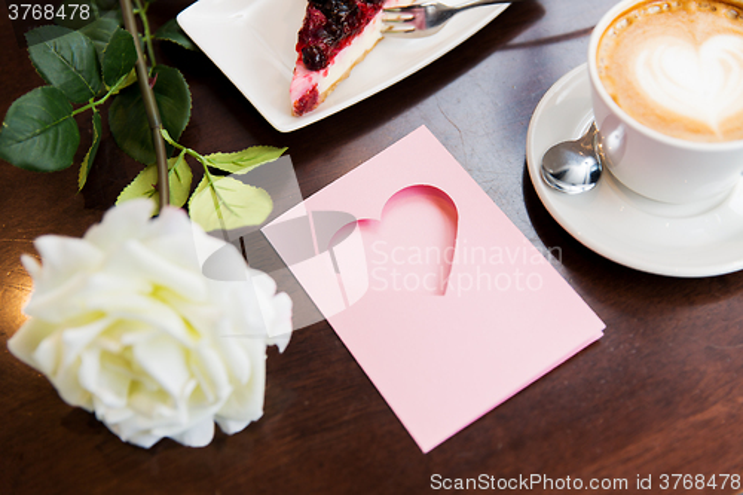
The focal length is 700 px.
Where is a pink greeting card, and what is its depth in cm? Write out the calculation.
Location: (433, 286)
Edges: (326, 188), (531, 381)
Size in the image = √((531 − 326)² + (381 − 188)²) = 282 px
True size ≈ 14.1 cm
Depth = focal length × true size ÷ size in the image = 700 × 14.1 ÷ 282 = 35.0 cm
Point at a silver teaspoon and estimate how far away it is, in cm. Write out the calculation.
Location: (572, 164)
Edges: (550, 186), (595, 124)
Size in the image = √((595 − 550)² + (186 − 124)²) = 77 px
True size ≈ 3.9 cm
Depth = focal length × true size ÷ size in the image = 700 × 3.9 ÷ 77 = 35.5 cm
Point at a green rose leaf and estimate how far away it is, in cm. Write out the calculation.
Location: (137, 115)
Edges: (119, 146), (183, 78)
Size in the image = √((183 − 119)² + (146 − 78)²) = 93 px
True size ≈ 5.2 cm
Depth = focal length × true size ÷ size in the image = 700 × 5.2 ÷ 93 = 39.1 cm
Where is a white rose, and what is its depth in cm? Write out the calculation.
Location: (153, 326)
Edges: (23, 260), (263, 373)
Size in the image = √((263 − 23)² + (373 − 260)²) = 265 px
True size ≈ 10.2 cm
Depth = focal length × true size ÷ size in the image = 700 × 10.2 ÷ 265 = 26.9 cm
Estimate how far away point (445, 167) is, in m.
0.38
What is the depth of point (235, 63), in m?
0.42
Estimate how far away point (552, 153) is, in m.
0.36
